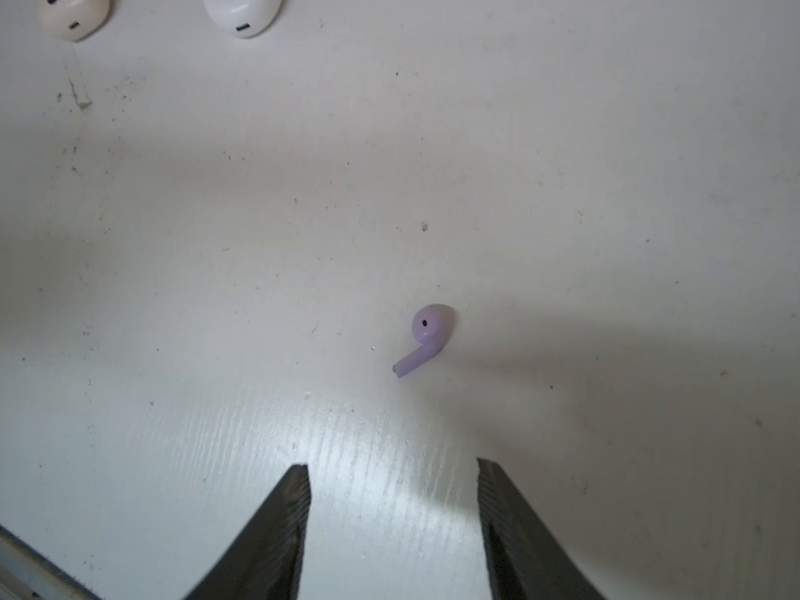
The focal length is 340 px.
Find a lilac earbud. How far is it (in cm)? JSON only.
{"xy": [429, 323], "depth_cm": 14.9}
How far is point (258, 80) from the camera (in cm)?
20.2
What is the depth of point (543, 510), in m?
0.132
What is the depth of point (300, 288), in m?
0.174
